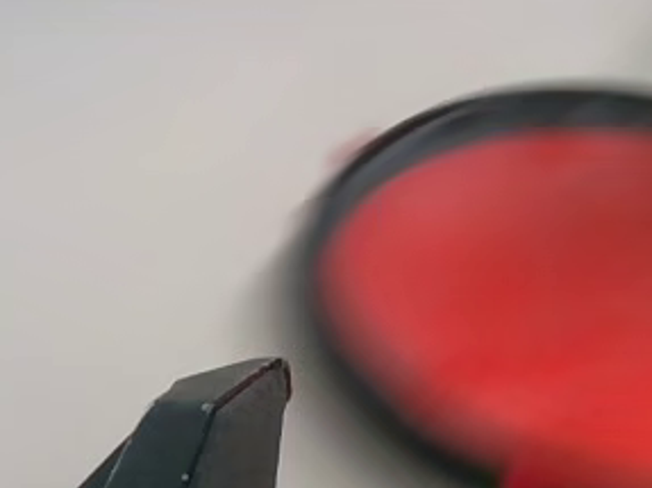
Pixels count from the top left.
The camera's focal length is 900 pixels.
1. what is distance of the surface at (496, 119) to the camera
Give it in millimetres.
317 mm
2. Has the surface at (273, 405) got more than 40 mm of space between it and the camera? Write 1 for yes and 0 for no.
1
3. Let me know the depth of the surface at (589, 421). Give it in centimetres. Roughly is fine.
19 cm
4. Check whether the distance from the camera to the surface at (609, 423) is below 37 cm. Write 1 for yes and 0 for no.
1
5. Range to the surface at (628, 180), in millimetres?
282 mm
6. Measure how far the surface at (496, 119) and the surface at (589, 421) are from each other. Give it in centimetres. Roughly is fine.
15 cm
